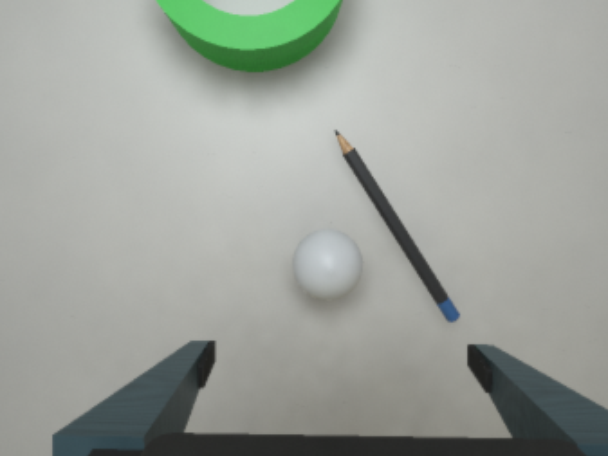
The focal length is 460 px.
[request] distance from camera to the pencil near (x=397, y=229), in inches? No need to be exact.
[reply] 11 inches
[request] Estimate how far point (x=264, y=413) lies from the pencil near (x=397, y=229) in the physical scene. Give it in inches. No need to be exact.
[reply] 5 inches
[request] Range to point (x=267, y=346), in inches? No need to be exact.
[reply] 11 inches
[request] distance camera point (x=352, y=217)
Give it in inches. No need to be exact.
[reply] 11 inches
